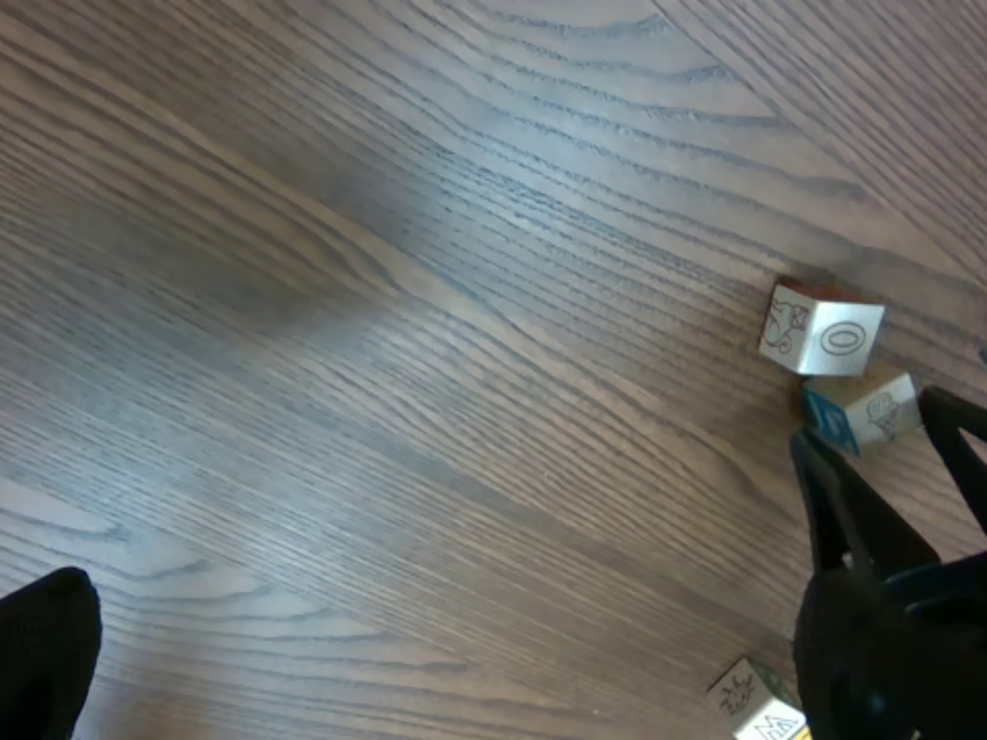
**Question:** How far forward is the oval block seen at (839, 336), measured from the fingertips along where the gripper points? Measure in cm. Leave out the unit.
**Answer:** 17.3

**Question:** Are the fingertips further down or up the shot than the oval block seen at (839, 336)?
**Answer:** Down.

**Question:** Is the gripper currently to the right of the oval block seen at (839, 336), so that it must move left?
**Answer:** No.

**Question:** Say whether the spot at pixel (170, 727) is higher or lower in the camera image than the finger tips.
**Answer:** Lower.

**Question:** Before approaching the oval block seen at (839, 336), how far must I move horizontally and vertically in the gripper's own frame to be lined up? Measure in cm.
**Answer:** 16.0 right, then 3.1 down

